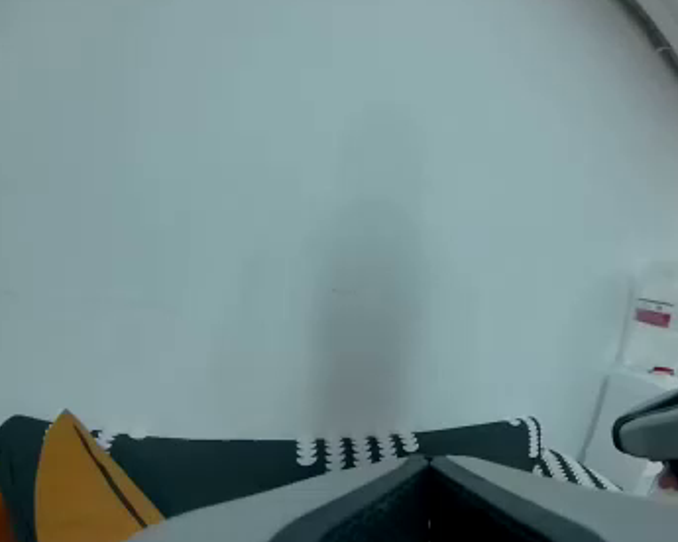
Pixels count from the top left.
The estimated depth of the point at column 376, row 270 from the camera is 69.4 centimetres.
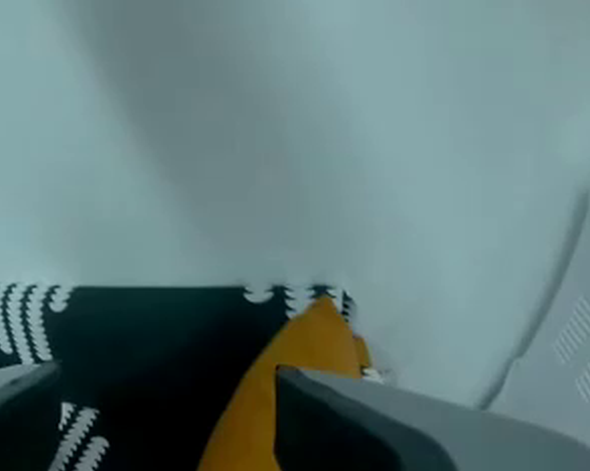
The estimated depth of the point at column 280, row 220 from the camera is 46.7 centimetres.
